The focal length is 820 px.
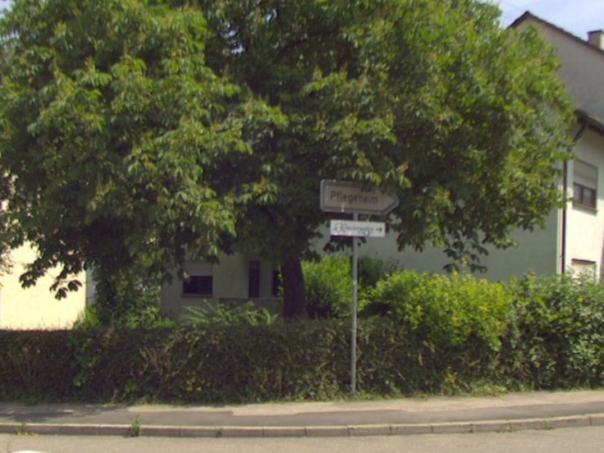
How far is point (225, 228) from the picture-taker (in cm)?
1122

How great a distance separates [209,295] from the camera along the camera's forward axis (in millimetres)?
32133

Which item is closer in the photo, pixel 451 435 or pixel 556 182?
pixel 451 435

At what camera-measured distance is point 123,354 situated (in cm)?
1165

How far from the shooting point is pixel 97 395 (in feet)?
38.4

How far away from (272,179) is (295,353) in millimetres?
2511

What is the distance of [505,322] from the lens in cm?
1259

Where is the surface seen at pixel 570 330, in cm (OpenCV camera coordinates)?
(394, 153, 1299)

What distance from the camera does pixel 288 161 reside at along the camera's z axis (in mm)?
14491

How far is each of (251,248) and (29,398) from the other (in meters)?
4.03

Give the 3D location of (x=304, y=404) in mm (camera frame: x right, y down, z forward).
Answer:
(5, 2415, 11428)

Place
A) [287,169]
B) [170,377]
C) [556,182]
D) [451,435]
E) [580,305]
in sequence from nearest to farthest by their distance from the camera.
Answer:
1. [451,435]
2. [170,377]
3. [287,169]
4. [580,305]
5. [556,182]

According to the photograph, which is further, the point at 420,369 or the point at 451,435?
the point at 420,369

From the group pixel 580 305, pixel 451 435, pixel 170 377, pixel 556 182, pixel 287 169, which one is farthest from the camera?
pixel 556 182

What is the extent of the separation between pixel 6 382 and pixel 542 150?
951 centimetres

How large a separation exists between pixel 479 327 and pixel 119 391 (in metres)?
5.36

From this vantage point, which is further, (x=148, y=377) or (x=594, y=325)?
(x=594, y=325)

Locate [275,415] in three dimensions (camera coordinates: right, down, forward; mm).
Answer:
(-358, 2387, 10560)

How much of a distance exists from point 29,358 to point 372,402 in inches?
201

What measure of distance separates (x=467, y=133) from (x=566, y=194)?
3.13m

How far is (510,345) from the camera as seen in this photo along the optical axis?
13.2 metres

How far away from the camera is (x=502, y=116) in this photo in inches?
502

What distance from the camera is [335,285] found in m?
21.5
